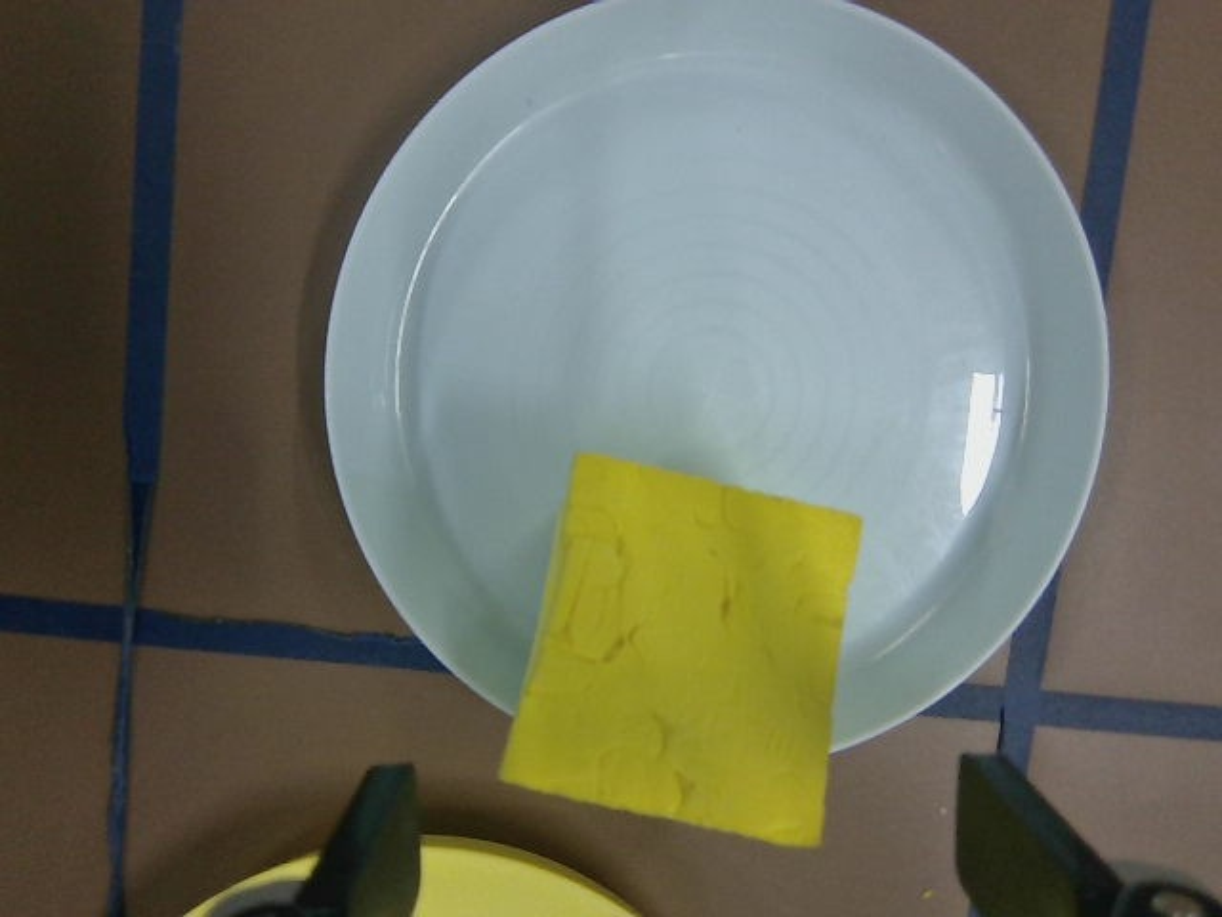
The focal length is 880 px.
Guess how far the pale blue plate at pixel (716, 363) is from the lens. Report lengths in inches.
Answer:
8.8in
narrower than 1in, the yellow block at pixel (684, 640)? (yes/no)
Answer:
No
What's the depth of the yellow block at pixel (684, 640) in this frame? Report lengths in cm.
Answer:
16.6cm
